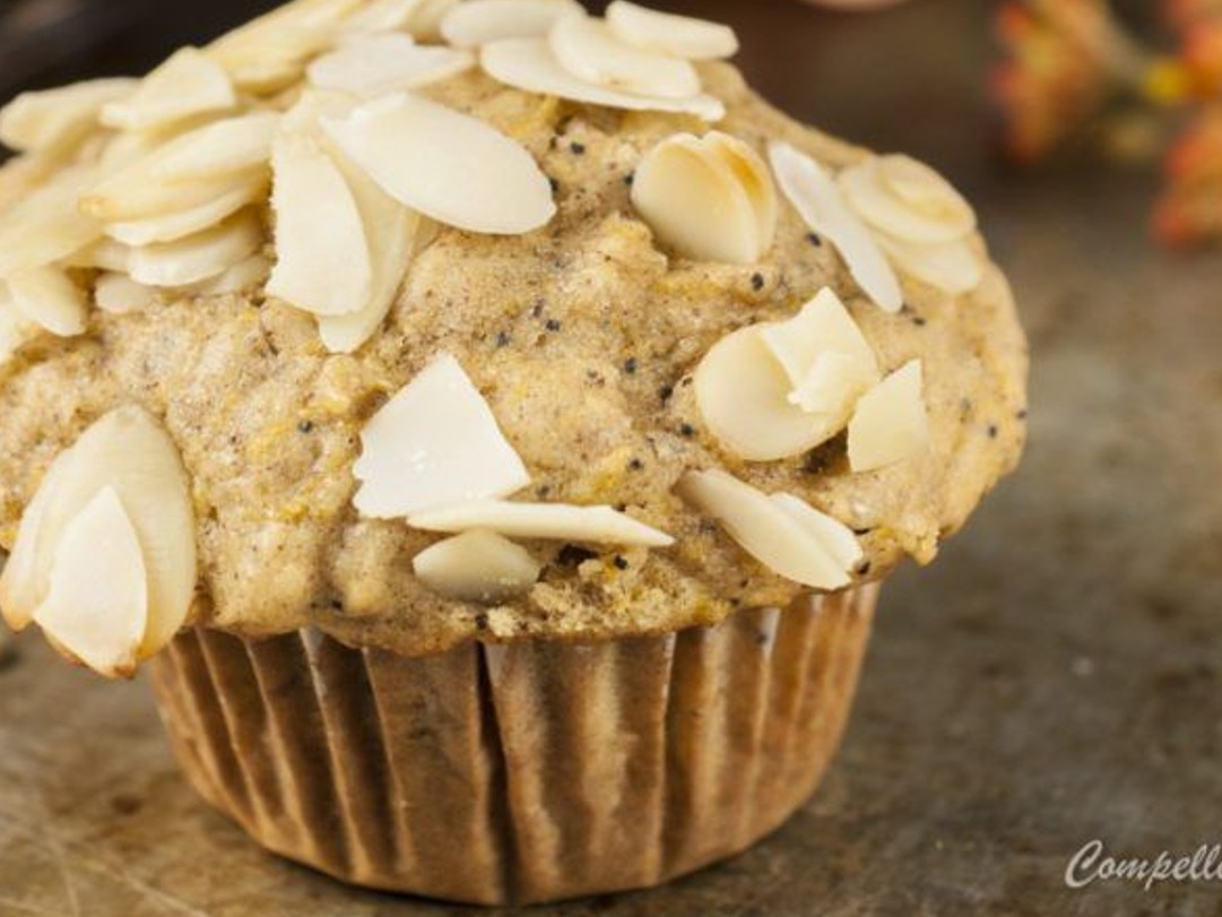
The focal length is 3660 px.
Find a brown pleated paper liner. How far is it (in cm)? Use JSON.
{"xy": [518, 750], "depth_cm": 27.0}
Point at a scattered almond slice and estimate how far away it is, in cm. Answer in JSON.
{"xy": [542, 522], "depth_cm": 25.2}
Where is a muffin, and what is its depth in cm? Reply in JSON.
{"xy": [467, 426], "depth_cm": 25.6}
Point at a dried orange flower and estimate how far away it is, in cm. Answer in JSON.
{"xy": [1056, 55], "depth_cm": 39.8}
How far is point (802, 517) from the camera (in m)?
0.257
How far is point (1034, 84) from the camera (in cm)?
40.0
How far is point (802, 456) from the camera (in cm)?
26.2
